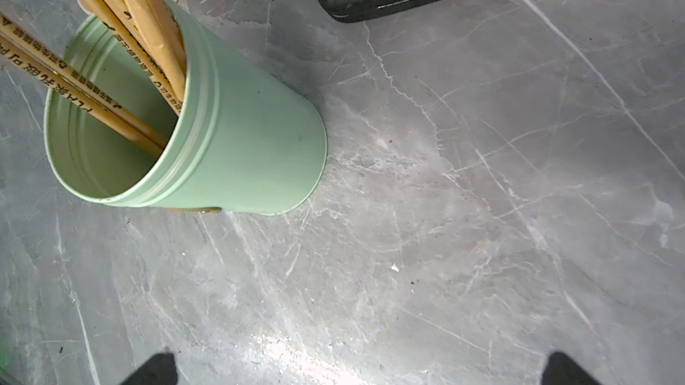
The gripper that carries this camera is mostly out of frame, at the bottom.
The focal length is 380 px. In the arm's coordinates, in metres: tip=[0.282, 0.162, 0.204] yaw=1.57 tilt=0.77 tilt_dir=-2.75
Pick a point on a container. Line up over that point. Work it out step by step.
Container: at (242, 159)
Spot straight below the gripper: (442, 298)
Error right in the image ≈ -0.099 m
Error up in the image ≈ 0.079 m
Image right, in the arm's axes = (cos(yaw), sin(yaw)) = (cos(1.57), sin(1.57)) = (0.001, 1.000)
Image up, in the arm's axes = (-sin(yaw), cos(yaw)) = (-1.000, 0.001)
Move = error right · image right + error up · image up = -0.099 · (0.001, 1.000) + 0.079 · (-1.000, 0.001) = (-0.079, -0.099) m
Target = tip + move = (0.282, 0.162) + (-0.079, -0.099) = (0.203, 0.063) m
Distance to move = √((-0.079)² + (-0.099)²) = 0.127 m
Lined up before moving (within 0.02 m)? 0.127 ≥ 0.02, so no
